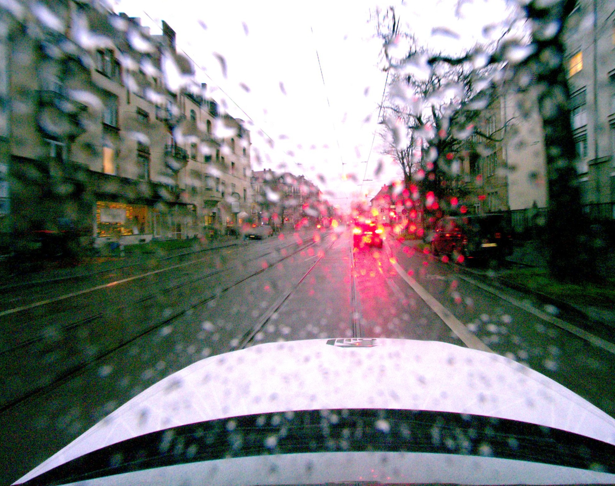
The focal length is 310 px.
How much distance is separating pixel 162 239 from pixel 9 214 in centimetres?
1188

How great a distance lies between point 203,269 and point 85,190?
15306mm

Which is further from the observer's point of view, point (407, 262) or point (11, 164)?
point (11, 164)

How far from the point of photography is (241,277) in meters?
9.31

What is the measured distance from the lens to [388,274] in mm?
8949

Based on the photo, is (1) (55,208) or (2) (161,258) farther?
(1) (55,208)

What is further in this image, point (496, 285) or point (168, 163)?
point (168, 163)

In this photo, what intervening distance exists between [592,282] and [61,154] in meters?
26.1

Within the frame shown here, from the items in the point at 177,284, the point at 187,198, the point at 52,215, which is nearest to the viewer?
the point at 177,284

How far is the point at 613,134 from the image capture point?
588 inches

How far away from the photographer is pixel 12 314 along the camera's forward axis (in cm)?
659

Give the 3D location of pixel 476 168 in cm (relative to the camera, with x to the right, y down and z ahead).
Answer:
(2027, -877, 3409)

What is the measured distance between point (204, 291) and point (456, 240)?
8415 mm

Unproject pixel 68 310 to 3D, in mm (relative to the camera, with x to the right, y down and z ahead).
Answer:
(-4410, 1225, 6537)

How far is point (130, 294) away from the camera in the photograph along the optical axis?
766cm

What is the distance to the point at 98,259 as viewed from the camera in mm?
17387

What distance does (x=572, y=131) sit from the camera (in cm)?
585

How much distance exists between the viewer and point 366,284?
7619 mm

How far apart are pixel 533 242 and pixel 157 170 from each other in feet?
96.0

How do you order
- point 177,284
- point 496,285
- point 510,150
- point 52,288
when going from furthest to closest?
point 510,150 → point 52,288 → point 177,284 → point 496,285

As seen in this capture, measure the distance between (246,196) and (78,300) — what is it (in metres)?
45.8

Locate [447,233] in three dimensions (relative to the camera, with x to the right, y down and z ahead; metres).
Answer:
(5.13, -0.34, 10.66)

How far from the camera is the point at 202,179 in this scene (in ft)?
121
